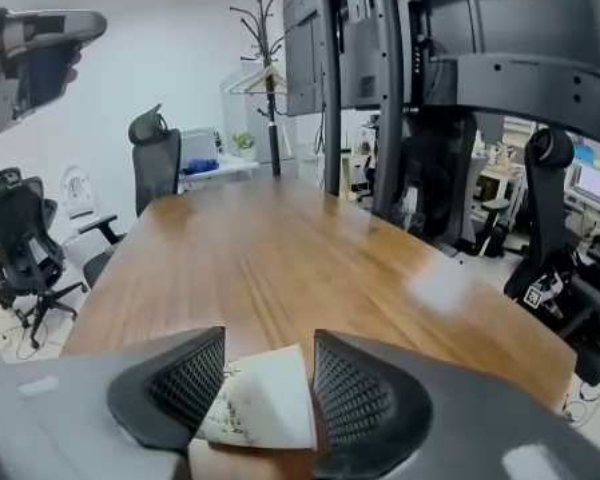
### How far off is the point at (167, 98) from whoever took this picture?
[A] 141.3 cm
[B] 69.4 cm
A

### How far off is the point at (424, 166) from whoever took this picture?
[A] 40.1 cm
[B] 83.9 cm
B

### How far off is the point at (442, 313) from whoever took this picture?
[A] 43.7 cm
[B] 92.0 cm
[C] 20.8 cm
C

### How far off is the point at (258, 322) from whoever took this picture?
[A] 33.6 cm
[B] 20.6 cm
B

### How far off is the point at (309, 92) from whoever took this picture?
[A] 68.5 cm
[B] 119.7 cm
A

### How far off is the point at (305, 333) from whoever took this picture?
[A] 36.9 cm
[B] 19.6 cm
B

